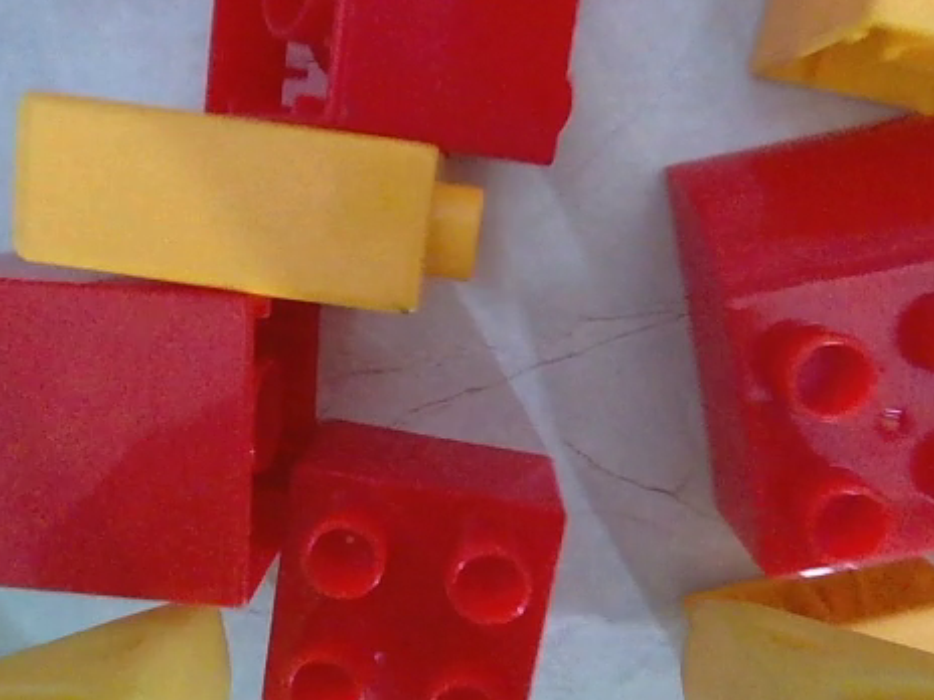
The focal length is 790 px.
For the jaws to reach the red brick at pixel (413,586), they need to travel 0.2 inches left, 0.4 inches up and 0.0 inches back.
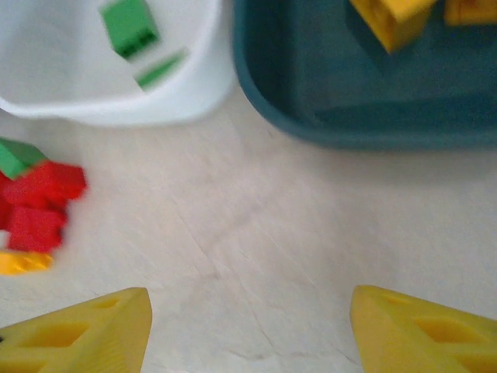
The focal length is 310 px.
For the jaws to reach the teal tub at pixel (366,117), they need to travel 2.6 inches right, 1.2 inches up and 4.2 inches forward.
